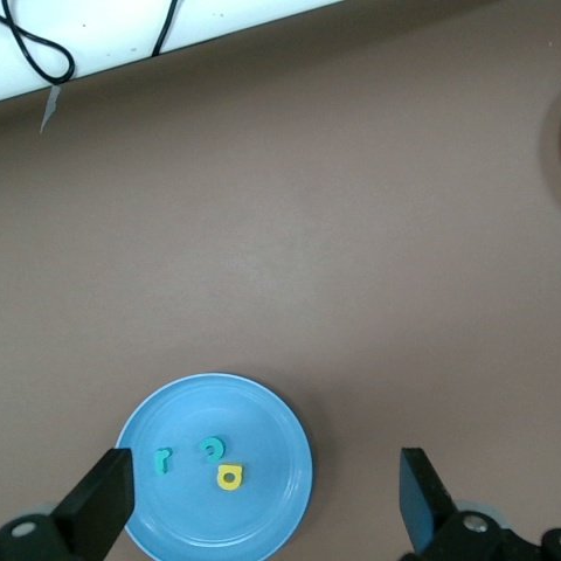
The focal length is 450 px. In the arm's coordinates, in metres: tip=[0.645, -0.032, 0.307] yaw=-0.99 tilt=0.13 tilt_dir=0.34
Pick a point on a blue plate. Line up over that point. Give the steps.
Blue plate: at (185, 519)
Where the gripper would land: (279, 355)
Offset right in the picture ≈ -0.099 m
Offset up in the picture ≈ -0.166 m
Picture right, in the arm's axes = (cos(yaw), sin(yaw)) = (cos(-0.99), sin(-0.99)) = (0.549, -0.836)
Picture up, in the arm's axes = (-sin(yaw), cos(yaw)) = (0.836, 0.549)
Move = offset right · picture right + offset up · picture up = -0.099 · (0.549, -0.836) + (-0.166) · (0.836, 0.549) = (-0.193, -0.008) m
Goal = tip + move = (0.645, -0.032) + (-0.193, -0.008) = (0.452, -0.040) m
Distance to move = √((-0.193)² + (-0.008)²) = 0.193 m
Lined up before moving (within 0.02 m)? 0.193 ≥ 0.02, so no
